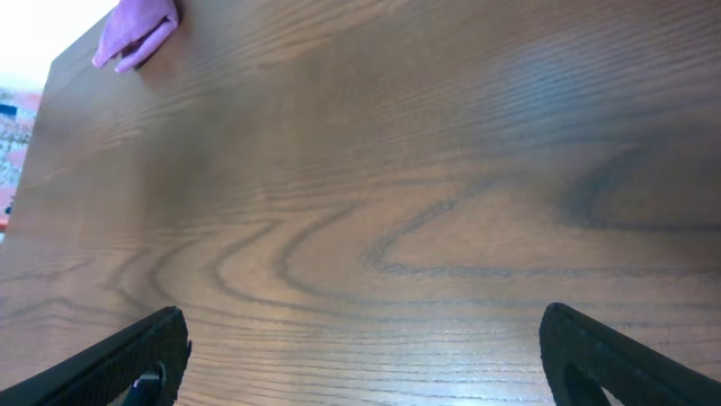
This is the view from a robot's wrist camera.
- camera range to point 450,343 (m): 0.235
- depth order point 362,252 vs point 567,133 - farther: point 362,252
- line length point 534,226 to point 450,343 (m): 0.091
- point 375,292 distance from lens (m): 0.271
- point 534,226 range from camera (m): 0.224
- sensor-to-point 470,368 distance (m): 0.225
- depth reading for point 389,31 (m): 0.324
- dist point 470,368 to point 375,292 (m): 0.081
